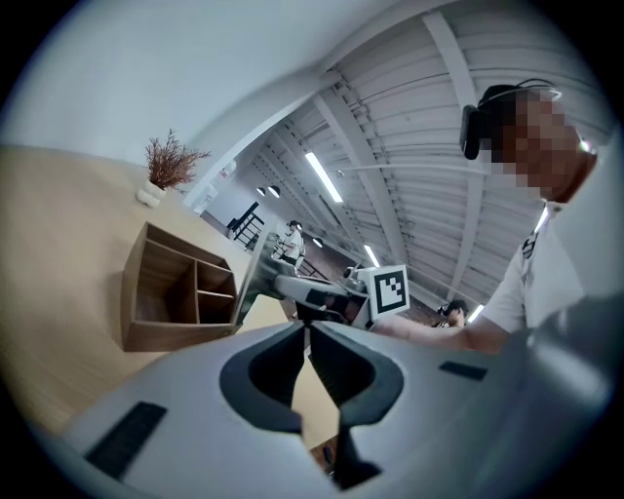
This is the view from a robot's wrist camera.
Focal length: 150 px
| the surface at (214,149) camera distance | 0.87 m |
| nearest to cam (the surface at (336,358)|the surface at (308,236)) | the surface at (336,358) |
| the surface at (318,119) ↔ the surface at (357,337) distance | 2.75 m |
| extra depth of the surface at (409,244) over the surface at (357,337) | 2.78 m |
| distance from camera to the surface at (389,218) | 2.56 m |
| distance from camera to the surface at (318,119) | 1.87 m |
